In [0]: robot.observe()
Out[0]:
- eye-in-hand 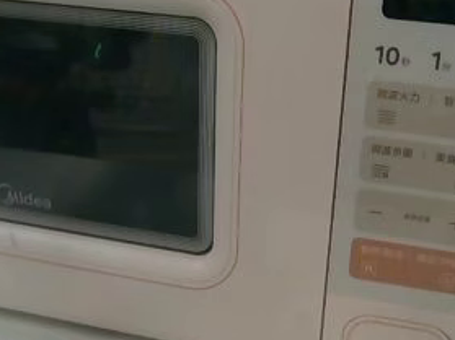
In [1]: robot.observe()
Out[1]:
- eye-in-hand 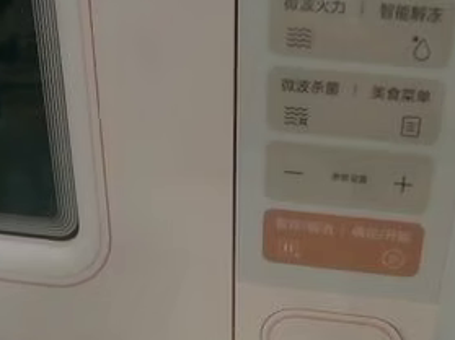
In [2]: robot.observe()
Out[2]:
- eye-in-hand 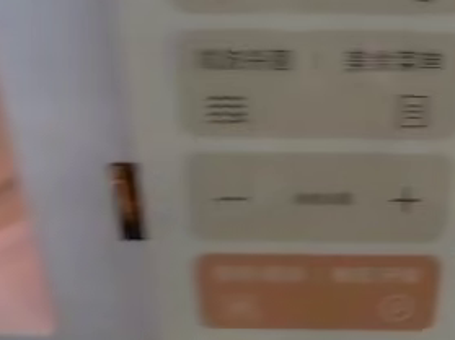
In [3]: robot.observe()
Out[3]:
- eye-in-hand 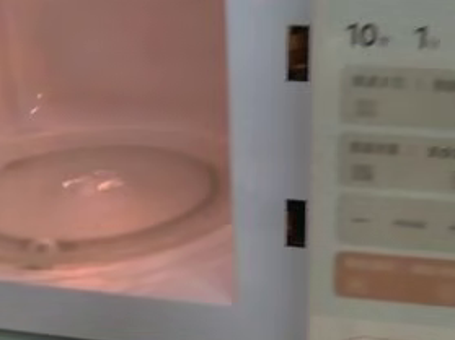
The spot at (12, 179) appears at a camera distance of 50.0 centimetres.
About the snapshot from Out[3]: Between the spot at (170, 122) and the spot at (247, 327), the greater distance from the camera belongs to the spot at (170, 122).
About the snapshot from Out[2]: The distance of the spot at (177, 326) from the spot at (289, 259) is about 4.1 centimetres.
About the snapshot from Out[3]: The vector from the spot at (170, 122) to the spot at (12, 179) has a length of 16.6 centimetres.
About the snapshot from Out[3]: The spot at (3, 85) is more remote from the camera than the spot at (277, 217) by 35.8 centimetres.
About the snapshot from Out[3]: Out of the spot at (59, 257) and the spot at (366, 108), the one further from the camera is the spot at (59, 257).
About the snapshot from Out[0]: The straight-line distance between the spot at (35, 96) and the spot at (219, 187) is 10.8 centimetres.
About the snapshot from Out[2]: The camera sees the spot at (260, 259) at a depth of 15.3 centimetres.
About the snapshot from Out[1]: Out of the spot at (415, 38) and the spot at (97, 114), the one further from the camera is the spot at (97, 114).
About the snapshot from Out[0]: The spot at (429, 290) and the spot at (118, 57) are 19.1 centimetres apart.
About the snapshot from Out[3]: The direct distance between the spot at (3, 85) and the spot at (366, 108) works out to 46.7 centimetres.
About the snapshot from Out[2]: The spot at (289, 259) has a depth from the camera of 14.4 centimetres.
